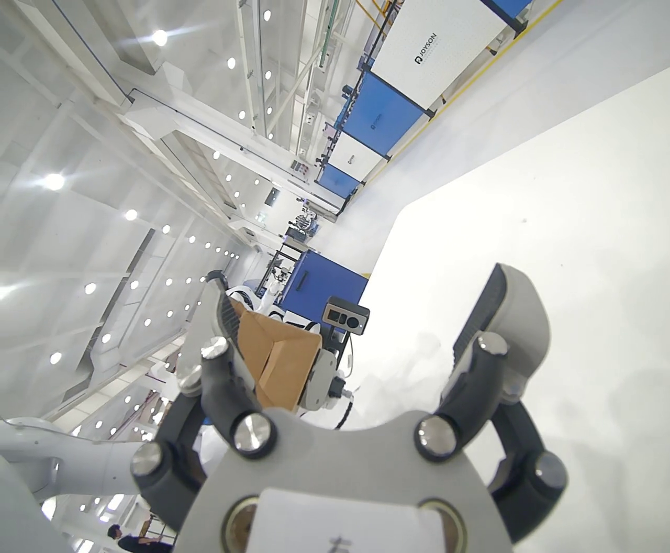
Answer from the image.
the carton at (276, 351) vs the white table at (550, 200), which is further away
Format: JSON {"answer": "white table"}
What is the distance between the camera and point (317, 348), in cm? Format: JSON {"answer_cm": 23.7}
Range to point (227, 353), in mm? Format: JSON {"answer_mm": 78}
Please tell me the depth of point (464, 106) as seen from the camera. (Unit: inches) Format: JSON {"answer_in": 113.0}
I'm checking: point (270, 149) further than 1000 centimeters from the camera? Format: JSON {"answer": false}
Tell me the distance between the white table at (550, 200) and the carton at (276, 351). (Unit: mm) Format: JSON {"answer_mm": 412}
